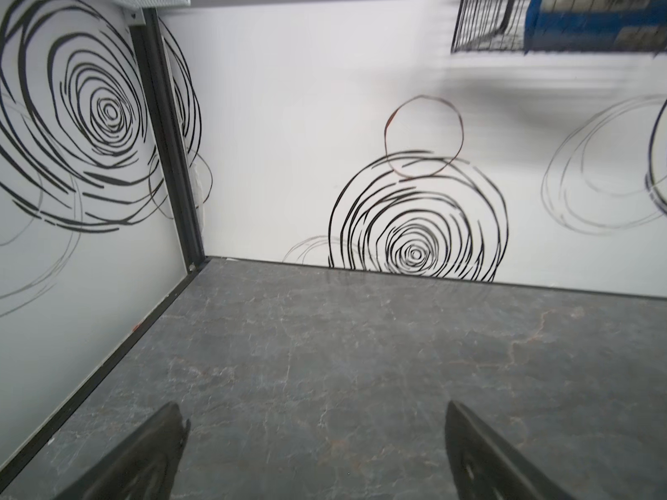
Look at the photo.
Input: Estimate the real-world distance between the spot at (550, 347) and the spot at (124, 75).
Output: Roughly 66.7 centimeters.
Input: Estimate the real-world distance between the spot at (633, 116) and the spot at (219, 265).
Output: Roughly 66.4 centimeters.
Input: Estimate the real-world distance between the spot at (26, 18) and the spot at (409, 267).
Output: Roughly 58.6 centimeters.
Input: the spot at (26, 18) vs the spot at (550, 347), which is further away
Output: Probably the spot at (550, 347).
